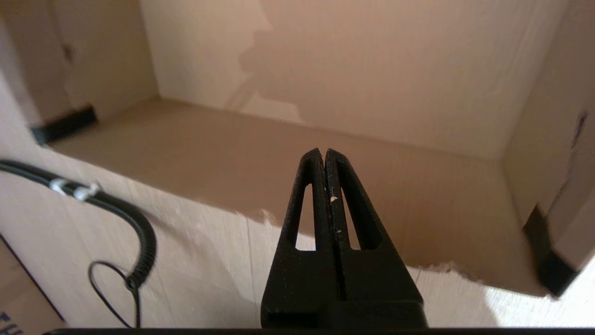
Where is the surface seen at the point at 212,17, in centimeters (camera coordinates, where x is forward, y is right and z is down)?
(23.7, -7.0, -12.1)

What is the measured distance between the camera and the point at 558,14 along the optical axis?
0.16m

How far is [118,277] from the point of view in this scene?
0.63m

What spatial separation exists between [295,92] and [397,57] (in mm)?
80

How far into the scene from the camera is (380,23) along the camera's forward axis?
193mm

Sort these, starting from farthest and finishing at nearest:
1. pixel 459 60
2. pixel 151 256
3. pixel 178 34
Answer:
pixel 151 256 → pixel 178 34 → pixel 459 60

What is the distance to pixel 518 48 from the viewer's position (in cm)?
17.0

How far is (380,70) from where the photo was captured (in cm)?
20.7

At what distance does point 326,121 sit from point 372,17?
80 millimetres

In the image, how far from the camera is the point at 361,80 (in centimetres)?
21.6

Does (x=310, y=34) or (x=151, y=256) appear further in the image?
(x=151, y=256)

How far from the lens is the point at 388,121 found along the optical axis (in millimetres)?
221

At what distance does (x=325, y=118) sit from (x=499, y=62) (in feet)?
0.39

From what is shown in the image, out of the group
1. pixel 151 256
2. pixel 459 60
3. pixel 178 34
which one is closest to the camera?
pixel 459 60

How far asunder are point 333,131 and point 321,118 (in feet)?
0.05

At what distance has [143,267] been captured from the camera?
1.175 feet

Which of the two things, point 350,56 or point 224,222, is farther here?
point 224,222

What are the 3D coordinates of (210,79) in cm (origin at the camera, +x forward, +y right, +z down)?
(26.5, -7.9, -8.0)

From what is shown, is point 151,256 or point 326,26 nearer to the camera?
point 326,26

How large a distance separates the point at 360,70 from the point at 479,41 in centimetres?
7.4

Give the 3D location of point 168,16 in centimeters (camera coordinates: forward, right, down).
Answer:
(25.2, -11.2, -13.0)

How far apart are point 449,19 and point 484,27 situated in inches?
0.80

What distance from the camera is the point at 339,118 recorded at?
9.20 inches
